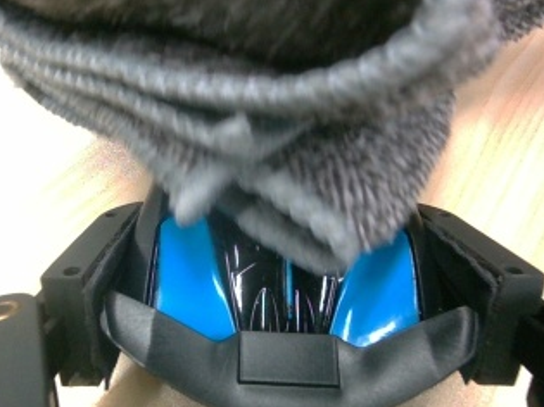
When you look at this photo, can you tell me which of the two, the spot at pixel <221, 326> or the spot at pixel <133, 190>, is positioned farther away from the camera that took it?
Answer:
spot at pixel <133, 190>
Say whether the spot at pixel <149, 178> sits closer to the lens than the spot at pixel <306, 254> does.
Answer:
no
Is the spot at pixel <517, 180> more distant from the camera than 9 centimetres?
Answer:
yes
